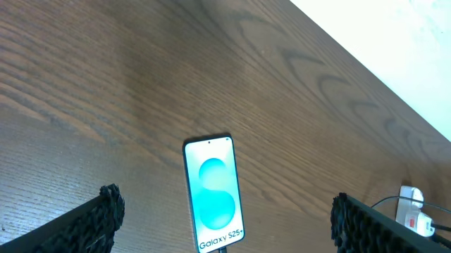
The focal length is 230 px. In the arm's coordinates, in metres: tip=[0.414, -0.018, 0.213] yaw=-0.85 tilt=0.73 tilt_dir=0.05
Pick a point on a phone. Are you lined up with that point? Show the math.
Phone: at (208, 151)
Spot straight below the gripper: (141, 166)
Error right in the image ≈ 0.088 m
Error up in the image ≈ 0.020 m
Image right, in the arm's axes = (cos(yaw), sin(yaw)) = (cos(-0.85), sin(-0.85)) = (0.660, -0.751)
Image up, in the arm's axes = (-sin(yaw), cos(yaw)) = (0.751, 0.660)
Move = error right × image right + error up × image up = 0.088 × (0.660, -0.751) + 0.020 × (0.751, 0.660) = (0.073, -0.053) m
Target = tip + move = (0.414, -0.018) + (0.073, -0.053) = (0.487, -0.071) m
Length of the move = √(0.073² + (-0.053)²) = 0.090 m
Lined up (within 0.02 m)? 0.090 ≥ 0.02, so no
